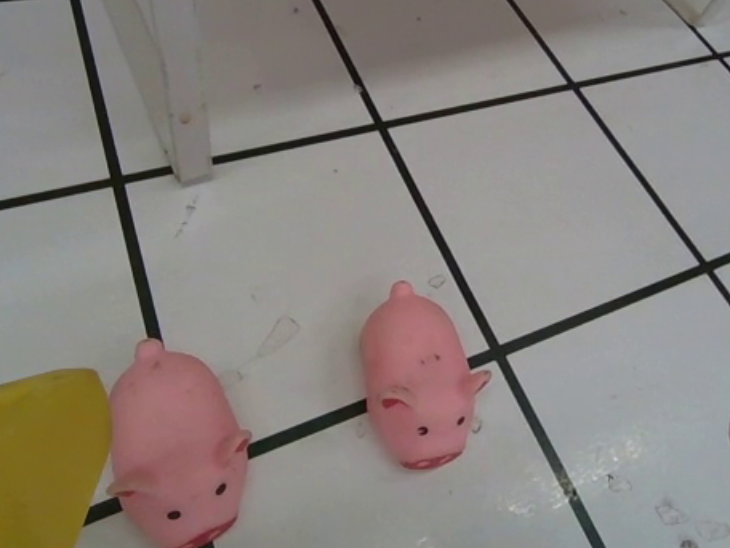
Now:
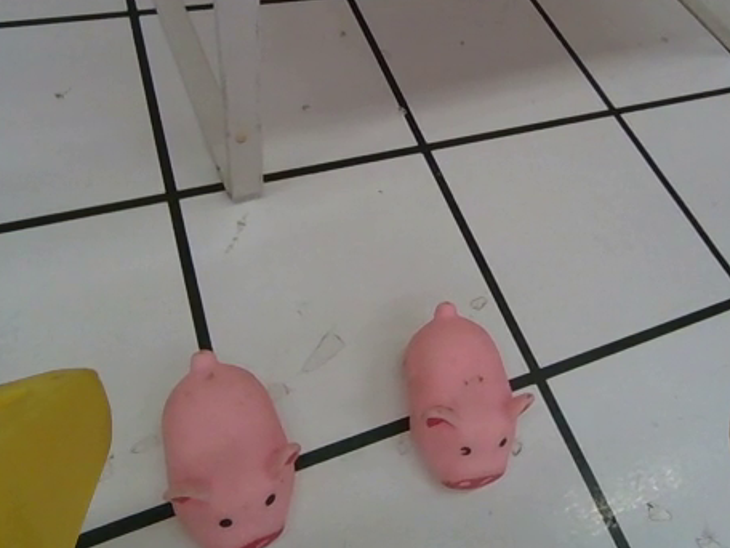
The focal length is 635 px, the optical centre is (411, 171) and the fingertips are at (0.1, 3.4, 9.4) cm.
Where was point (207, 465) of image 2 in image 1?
[153, 456]
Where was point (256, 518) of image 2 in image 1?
[207, 508]
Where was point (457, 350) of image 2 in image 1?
[413, 329]
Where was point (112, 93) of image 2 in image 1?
[51, 76]
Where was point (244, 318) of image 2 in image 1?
[194, 304]
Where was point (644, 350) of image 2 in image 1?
[603, 323]
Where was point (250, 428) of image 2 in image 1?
[199, 417]
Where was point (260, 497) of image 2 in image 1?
[210, 487]
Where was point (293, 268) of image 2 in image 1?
[246, 252]
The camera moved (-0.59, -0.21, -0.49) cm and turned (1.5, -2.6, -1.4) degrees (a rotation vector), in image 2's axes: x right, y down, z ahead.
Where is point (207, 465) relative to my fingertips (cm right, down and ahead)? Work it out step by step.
Match in image 1: (153, 456)
Lens distortion: small
Without the rotation = (153, 456) rotated by (-1.5, 2.6, 1.4) degrees = (176, 465)
Shift in x = 176 − 207 = -31 px
Pixels from centre = 176 − 411 = -235 px
Depth = (focal length × move right − pixels from centre × move ahead) / shift = (635 × (-0.59) − (-235) × (-0.49)) / (-31) = (-374.65 − 115.15) / (-31) = -489.8 / (-31) = 15.8 cm
Right of the camera = (x − centre x) × depth / focal length = (207 − 411) × 15.8 / 635 = -5.1 cm
Down from the camera = (y − centre y) × depth / focal length = (465 − 171) × 15.8 / 635 = 7.3 cm
Offset = (right, down, depth) − fingertips = (-5.1, 7.3, 15.8) − (0.1, 3.4, 9.4) = (-5.2, 3.9, 6.4) cm
Between the fingers? no
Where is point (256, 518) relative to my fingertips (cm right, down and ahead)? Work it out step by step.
Match in image 1: (207, 508)
Lens distortion: small
Without the rotation = (207, 508) rotated by (-1.5, 2.6, 1.4) degrees = (227, 520)
Shift in x = 227 − 256 = -29 px
Pixels from centre = 227 − 411 = -184 px
Depth = (focal length × move right − pixels from centre × move ahead) / shift = (635 × (-0.59) − (-184) × (-0.49)) / (-29) = (-374.65 − 90.16) / (-29) = -464.81 / (-29) = 16.0 cm
Right of the camera = (x − centre x) × depth / focal length = (256 − 411) × 16.0 / 635 = -3.9 cm
Down from the camera = (y − centre y) × depth / focal length = (518 − 171) × 16.0 / 635 = 8.7 cm
Offset = (right, down, depth) − fingertips = (-3.9, 8.7, 16.0) − (0.1, 3.4, 9.4) = (-4.0, 5.3, 6.6) cm
Between the fingers? no
